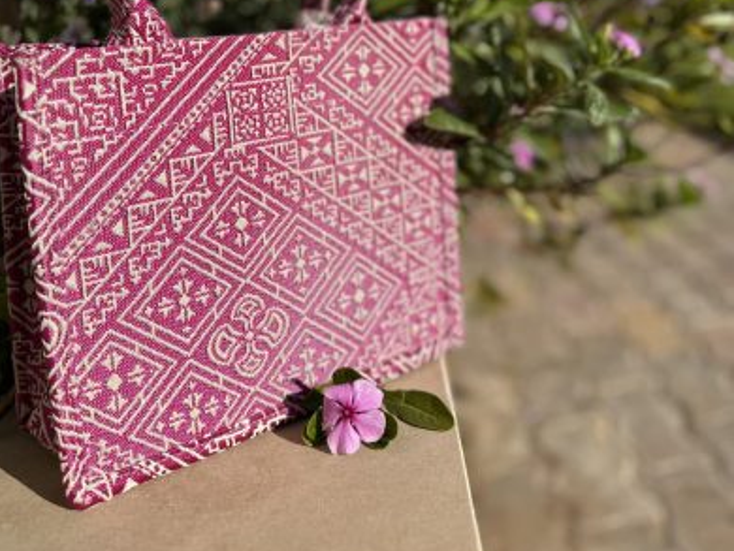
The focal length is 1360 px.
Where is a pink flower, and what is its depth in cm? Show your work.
Location: (352, 416)
Edge pixels: (341, 454), (364, 378)
Size in the image = √((364 - 341)² + (454 - 378)²) = 79 px
Actual size ≈ 4.0 cm
Distance = focal length · actual size / size in the image = 1360 · 4.0 / 79 = 68.9 cm
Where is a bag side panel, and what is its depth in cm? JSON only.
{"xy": [17, 256], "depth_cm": 64.4}
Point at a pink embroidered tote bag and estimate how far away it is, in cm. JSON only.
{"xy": [215, 190], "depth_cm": 67.0}
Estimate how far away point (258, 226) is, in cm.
68.7
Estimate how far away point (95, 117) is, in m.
0.631
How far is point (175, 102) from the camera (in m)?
0.653
